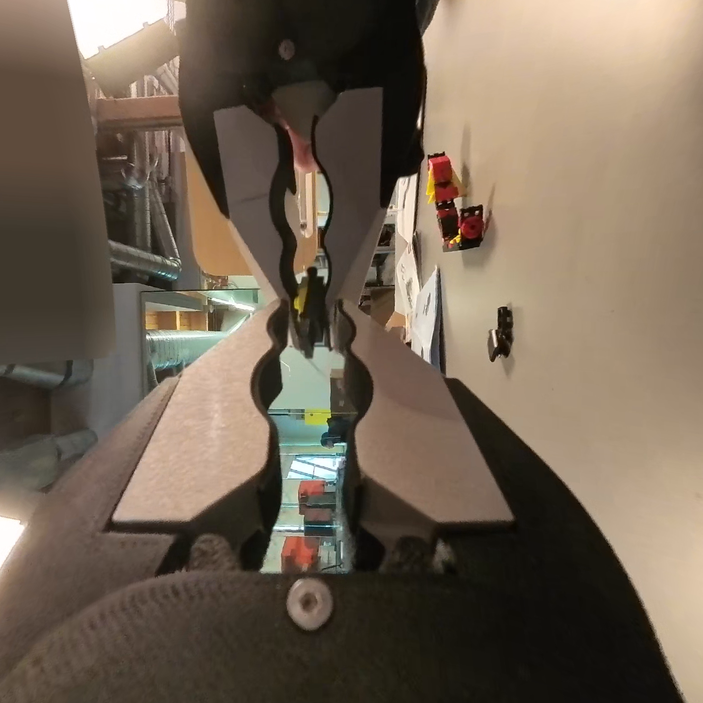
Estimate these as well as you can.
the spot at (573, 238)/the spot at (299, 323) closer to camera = spot at (299, 323)
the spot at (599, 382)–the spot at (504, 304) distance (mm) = 103
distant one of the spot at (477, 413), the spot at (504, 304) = spot at (504, 304)
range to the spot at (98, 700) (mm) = 40
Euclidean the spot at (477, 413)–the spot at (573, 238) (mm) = 146
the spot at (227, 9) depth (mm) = 127
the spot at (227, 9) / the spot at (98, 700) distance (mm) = 182
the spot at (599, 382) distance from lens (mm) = 177
